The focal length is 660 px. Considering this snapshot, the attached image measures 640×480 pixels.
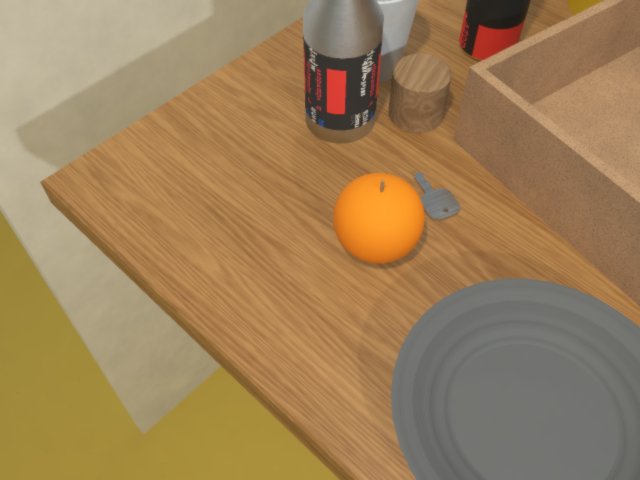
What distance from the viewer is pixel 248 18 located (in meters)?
0.822

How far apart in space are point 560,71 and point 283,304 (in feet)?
1.017

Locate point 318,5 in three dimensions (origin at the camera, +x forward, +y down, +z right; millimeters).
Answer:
(457, -163, -1)

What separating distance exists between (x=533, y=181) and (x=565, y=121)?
10.2 centimetres

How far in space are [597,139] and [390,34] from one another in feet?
0.623

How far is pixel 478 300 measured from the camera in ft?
1.408

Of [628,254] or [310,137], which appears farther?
[310,137]

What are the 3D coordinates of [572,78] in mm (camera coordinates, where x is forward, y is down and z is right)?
(573, -141, 220)

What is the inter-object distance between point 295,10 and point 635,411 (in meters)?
0.674

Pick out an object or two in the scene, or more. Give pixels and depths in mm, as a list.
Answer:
- key (437, 200): 499 mm

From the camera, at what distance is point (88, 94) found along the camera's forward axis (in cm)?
70.5

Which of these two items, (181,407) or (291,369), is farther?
(181,407)

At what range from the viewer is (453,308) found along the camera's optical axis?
16.71 inches

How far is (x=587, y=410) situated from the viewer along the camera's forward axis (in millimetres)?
401

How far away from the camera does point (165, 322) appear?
1.090 metres

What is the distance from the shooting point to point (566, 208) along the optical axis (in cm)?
46.4

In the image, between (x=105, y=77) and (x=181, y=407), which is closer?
(x=105, y=77)

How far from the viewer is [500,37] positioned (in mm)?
573
